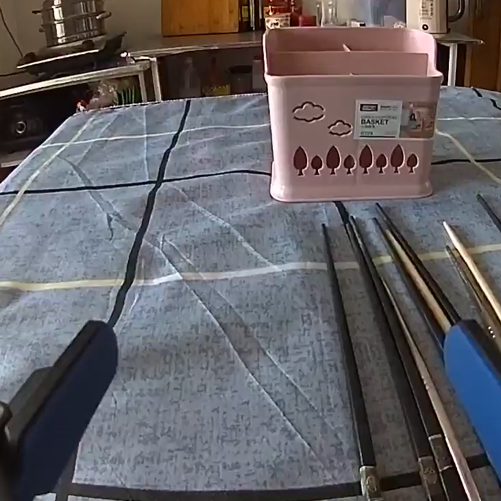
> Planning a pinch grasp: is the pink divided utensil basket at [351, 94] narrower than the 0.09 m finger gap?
No.
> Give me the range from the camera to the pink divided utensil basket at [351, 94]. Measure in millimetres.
325
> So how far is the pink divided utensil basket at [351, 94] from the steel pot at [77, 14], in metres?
1.312
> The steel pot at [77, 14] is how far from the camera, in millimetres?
1233
